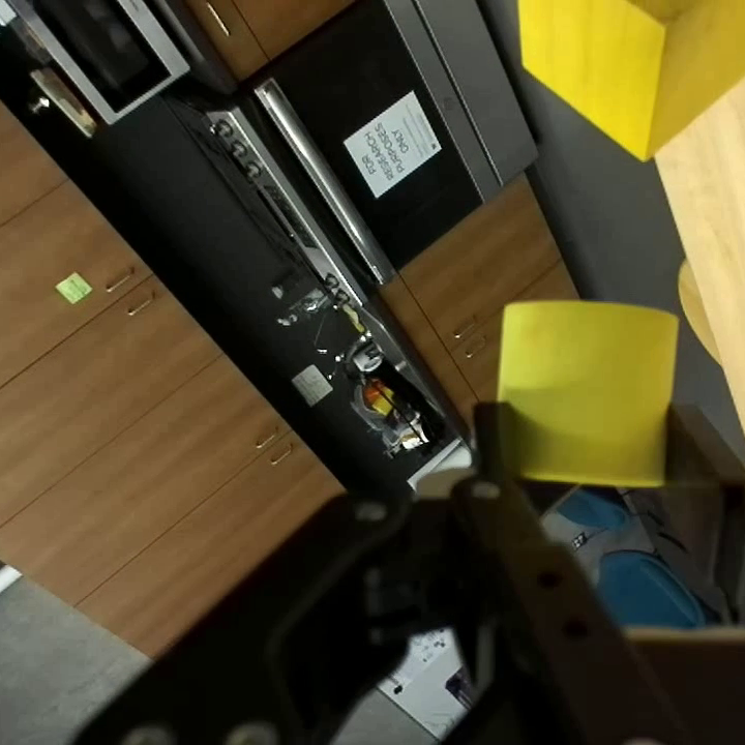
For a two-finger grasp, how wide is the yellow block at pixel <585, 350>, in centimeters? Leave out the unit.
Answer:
3.6
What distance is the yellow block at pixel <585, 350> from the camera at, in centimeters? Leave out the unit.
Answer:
15.5
